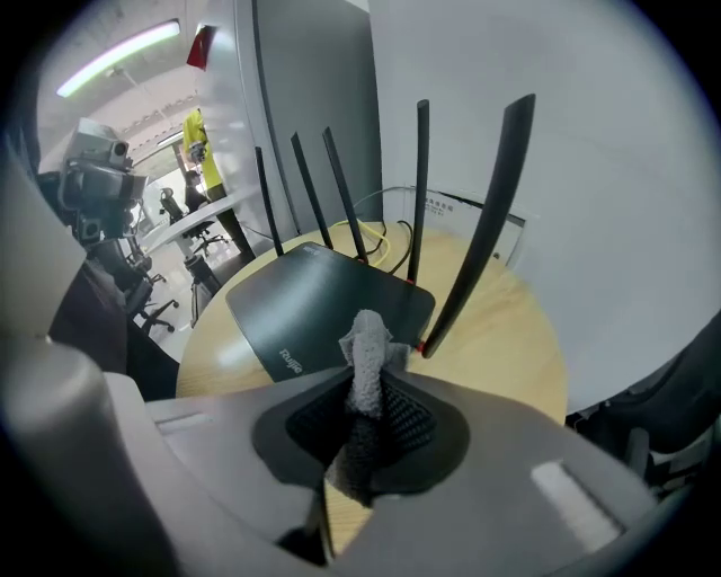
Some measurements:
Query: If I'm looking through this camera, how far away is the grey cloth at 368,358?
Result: Depth: 9.5cm.
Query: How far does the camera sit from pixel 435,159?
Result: Estimated at 32.2cm.
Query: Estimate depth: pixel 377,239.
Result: I'd say 36.6cm.
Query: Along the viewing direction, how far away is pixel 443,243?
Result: Close to 34.0cm.
